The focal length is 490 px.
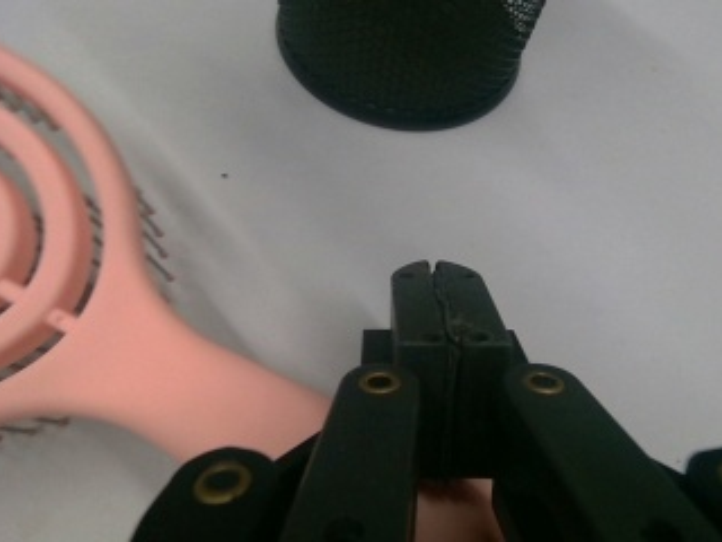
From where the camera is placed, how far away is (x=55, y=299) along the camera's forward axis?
0.090 m

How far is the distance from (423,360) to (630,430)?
3.06 inches

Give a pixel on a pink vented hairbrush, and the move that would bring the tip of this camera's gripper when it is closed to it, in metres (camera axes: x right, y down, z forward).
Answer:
(16, 306), offset (-0.076, 0.000, -0.022)

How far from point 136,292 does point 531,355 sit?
0.091 m

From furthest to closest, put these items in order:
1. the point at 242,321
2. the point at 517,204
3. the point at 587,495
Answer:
the point at 517,204 → the point at 242,321 → the point at 587,495

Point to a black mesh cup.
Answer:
(400, 57)

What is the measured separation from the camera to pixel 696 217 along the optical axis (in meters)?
0.146

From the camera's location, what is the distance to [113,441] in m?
0.106

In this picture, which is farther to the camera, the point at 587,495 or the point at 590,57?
the point at 590,57

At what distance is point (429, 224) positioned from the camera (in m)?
0.137

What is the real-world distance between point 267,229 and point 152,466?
0.062m

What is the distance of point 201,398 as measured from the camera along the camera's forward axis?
0.261 feet

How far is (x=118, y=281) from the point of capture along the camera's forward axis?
3.68 inches

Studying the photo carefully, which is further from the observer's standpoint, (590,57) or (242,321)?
(590,57)

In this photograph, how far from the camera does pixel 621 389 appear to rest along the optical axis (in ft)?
0.392

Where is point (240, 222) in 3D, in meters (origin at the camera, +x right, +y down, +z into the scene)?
(-0.032, -0.013, 0.132)

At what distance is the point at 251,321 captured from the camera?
12.0 cm

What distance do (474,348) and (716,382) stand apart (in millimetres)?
96

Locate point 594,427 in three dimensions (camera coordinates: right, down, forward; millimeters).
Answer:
(27, 18, 54)
